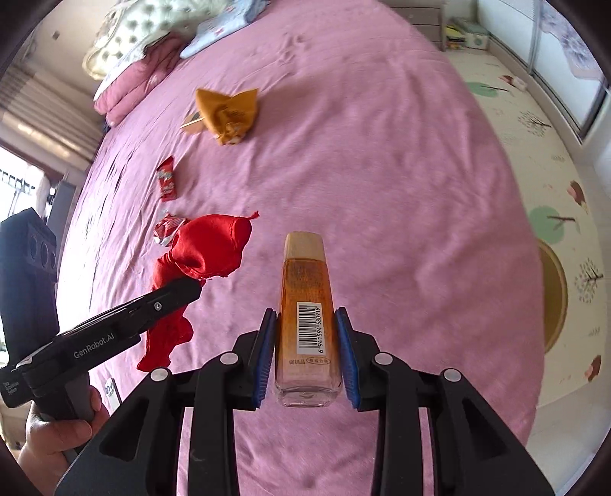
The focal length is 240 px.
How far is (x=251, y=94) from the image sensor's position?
35.4cm

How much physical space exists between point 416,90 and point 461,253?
25.7cm

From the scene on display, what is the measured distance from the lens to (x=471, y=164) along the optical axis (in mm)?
217

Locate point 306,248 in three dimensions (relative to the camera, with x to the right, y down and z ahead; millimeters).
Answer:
(2, -5, 154)

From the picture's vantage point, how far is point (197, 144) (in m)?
0.418

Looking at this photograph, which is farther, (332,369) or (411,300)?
(411,300)

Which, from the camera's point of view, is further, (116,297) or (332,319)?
(116,297)

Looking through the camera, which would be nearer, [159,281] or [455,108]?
[159,281]

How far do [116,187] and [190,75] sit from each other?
1.760 feet

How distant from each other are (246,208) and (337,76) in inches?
11.39

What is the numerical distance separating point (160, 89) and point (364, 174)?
4.151 ft

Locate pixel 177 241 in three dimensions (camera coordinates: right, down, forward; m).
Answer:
(-0.083, -0.010, 0.138)

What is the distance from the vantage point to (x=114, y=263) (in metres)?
0.460

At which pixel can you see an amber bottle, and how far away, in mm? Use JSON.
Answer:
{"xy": [307, 316], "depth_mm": 112}

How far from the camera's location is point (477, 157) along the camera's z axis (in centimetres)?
21.6

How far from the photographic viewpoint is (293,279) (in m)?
0.134

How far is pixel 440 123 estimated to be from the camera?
240 millimetres

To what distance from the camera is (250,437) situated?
8.91 inches
